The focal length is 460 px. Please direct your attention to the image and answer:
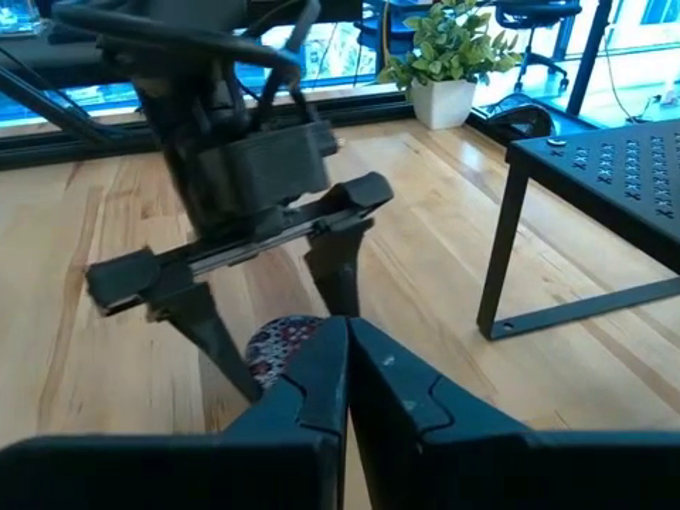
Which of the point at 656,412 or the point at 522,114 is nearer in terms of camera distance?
the point at 656,412

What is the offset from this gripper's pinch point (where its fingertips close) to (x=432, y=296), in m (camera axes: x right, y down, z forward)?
(0.068, 0.014, 0.250)

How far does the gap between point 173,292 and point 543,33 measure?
167.23 inches

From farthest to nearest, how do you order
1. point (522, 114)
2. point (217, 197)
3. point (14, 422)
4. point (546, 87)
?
point (546, 87), point (522, 114), point (14, 422), point (217, 197)

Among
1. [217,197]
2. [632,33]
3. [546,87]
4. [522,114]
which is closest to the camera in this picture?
[217,197]

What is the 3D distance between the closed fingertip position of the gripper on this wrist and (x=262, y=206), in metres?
0.109

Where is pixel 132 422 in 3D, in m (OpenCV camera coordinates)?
(-0.123, 0.099, 0.261)

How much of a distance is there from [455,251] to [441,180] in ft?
0.461

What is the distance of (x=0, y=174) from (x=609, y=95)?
382.4 cm

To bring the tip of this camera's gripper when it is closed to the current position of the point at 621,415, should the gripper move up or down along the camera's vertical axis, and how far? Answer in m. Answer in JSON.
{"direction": "down", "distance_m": 0.075}

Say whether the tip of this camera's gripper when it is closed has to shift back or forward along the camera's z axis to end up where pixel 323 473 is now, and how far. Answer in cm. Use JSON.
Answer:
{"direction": "back", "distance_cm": 7.4}

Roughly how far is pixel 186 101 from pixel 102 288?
0.312 ft

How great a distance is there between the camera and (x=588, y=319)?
341mm

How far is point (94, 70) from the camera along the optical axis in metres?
0.801

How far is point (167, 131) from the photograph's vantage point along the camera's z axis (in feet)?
0.738

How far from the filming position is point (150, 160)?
56.6 centimetres

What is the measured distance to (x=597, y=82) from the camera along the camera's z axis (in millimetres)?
3618

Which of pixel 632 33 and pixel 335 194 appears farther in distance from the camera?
pixel 632 33

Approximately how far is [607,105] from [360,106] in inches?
125.84

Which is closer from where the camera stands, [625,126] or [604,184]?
[604,184]

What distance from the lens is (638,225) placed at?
194mm

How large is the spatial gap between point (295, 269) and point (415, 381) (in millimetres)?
317

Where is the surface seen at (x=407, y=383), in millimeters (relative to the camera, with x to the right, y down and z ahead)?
(10, 20, 71)

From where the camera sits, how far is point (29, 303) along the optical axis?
13.55 inches

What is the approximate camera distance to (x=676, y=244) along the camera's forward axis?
7.09 inches

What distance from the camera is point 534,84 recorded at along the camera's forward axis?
11.680ft

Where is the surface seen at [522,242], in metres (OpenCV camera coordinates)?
(0.161, -0.011, 0.420)
